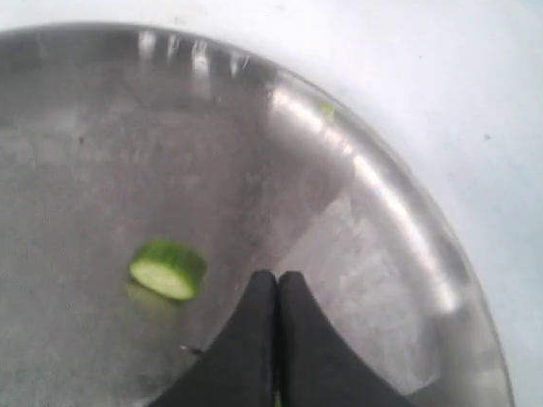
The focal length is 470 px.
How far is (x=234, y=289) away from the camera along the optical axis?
7.49 inches

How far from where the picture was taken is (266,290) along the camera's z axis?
0.340ft

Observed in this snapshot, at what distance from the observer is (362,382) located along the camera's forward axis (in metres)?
0.072

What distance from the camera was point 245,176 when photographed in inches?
8.35

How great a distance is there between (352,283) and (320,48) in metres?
0.137

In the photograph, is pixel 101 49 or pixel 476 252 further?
pixel 476 252

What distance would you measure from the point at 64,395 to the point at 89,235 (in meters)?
0.053

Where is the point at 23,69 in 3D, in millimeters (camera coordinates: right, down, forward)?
(-93, -50, 177)

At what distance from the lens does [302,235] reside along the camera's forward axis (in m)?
0.213

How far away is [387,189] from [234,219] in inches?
3.15

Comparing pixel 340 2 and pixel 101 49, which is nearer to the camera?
pixel 101 49

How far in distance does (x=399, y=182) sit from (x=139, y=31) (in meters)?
0.140

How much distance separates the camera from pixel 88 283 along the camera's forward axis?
0.169 m

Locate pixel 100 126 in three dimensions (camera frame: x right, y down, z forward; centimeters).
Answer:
(-6.9, -3.1, 19.1)

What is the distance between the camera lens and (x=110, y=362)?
163 millimetres

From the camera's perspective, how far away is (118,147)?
0.630 feet

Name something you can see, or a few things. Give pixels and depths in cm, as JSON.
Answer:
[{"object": "plate", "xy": [388, 212], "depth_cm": 23.0}, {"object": "cut slice", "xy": [167, 270], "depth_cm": 15.9}]
